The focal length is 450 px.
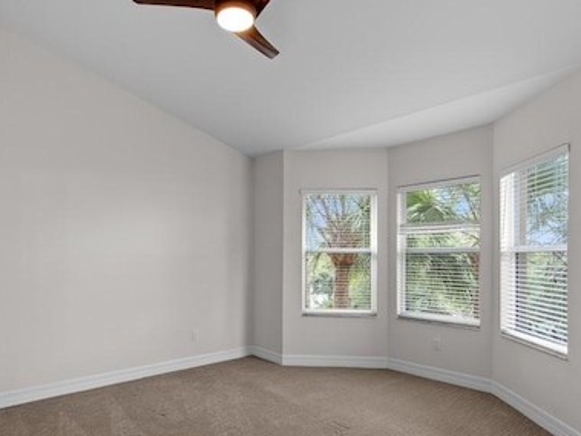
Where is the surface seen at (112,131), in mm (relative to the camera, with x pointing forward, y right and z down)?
(4496, -1820, -871)

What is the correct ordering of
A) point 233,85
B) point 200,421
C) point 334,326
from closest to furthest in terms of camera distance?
point 200,421 < point 233,85 < point 334,326

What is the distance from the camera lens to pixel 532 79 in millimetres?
3487

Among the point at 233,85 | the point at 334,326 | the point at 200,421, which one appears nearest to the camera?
the point at 200,421

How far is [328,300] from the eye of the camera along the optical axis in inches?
210

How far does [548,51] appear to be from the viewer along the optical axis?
3183 mm

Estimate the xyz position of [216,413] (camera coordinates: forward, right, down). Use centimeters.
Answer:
(358, -62, 163)

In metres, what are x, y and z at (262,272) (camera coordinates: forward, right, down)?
(5.57, -0.36, 0.70)

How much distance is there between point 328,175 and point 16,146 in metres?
3.27

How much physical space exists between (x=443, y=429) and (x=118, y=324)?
3124 mm

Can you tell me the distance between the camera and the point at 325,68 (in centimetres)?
374

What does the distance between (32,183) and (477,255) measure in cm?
426

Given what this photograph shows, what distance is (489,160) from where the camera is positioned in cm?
452

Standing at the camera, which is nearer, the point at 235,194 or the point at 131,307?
the point at 131,307

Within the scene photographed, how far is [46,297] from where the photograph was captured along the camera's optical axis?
389 centimetres

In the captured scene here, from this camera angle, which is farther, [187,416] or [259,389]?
[259,389]

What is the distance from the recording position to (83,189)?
422 centimetres

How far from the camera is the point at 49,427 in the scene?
3158 millimetres

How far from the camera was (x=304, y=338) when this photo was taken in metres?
5.25

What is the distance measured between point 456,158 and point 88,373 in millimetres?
4238

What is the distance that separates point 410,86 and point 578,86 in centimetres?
112

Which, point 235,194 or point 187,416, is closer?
point 187,416

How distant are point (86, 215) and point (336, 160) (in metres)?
2.85
